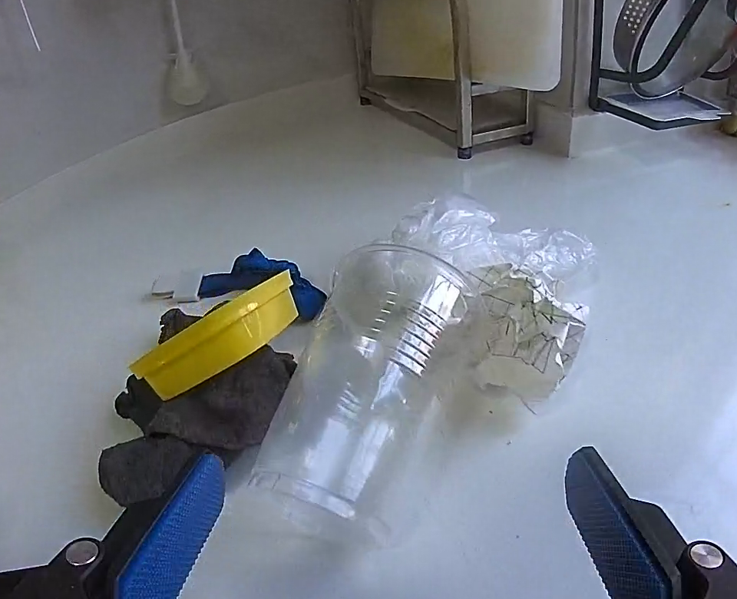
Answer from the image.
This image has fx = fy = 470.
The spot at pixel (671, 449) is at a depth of 16.3 cm.
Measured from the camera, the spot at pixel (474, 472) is 17.1 cm away.
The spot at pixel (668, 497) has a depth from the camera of 14.7 cm.
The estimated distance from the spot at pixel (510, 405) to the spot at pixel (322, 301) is 11.1 cm.
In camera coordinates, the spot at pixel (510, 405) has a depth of 19.4 cm.
